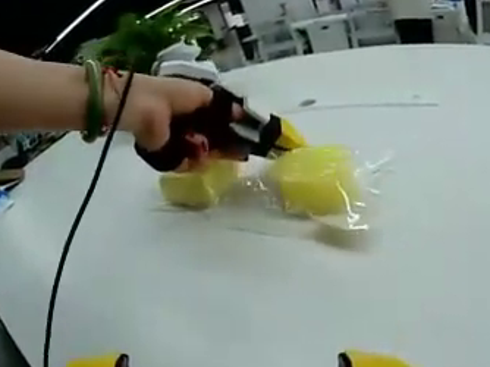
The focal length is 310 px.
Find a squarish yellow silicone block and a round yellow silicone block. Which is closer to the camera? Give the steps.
Squarish yellow silicone block: at (195, 190), depth ≈ 37.2 cm
Round yellow silicone block: at (316, 178), depth ≈ 27.7 cm
Comparison: 27.7 < 37.2
Closer: round yellow silicone block
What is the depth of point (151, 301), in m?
0.276
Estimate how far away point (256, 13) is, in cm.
445.9
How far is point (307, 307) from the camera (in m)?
0.214
